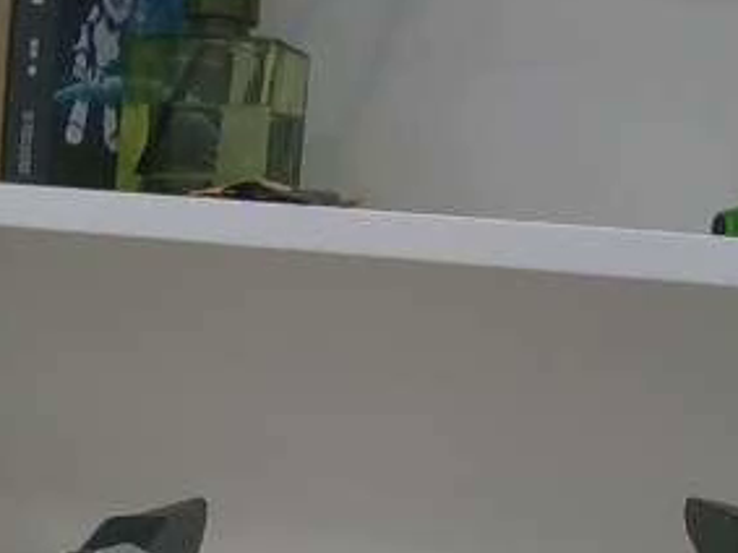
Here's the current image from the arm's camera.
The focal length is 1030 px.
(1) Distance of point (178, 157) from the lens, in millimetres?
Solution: 537 millimetres
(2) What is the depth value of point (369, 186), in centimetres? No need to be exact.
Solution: 64 centimetres
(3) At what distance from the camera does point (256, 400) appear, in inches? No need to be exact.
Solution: 26 inches
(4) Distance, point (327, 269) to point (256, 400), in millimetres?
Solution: 95 millimetres
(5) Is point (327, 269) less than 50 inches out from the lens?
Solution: yes
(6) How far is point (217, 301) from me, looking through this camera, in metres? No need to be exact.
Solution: 0.66 metres
